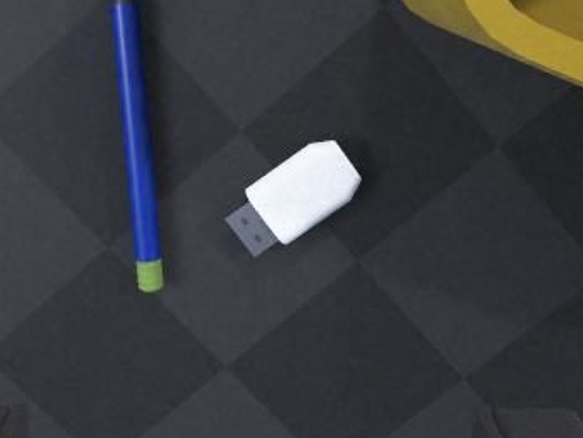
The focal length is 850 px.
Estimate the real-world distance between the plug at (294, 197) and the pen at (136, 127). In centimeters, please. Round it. about 5 cm
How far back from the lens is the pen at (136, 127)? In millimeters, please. about 224 mm
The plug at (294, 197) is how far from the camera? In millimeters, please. about 231 mm
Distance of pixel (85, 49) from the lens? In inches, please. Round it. about 9 in
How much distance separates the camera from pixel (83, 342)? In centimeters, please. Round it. about 25 cm
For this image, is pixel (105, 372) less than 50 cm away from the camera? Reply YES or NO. YES
